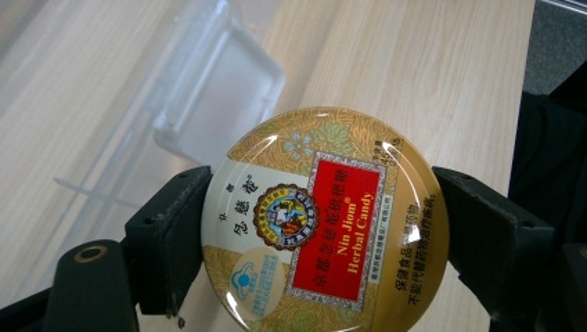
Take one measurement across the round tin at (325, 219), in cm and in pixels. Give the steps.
Actual size ≈ 6.5 cm
Opposite edges: (202, 219), (446, 219)
Apparent size = 446 - 202 = 244 px
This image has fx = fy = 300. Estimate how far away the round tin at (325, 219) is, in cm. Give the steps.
Distance = focal length * actual size / apparent size = 300 * 6.5 / 244 = 8.0 cm
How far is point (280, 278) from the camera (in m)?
0.078
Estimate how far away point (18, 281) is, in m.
0.184
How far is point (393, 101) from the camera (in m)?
0.228
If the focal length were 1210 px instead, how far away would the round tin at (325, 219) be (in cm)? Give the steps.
Distance = focal length * actual size / apparent size = 1210 * 6.5 / 244 = 32.2 cm
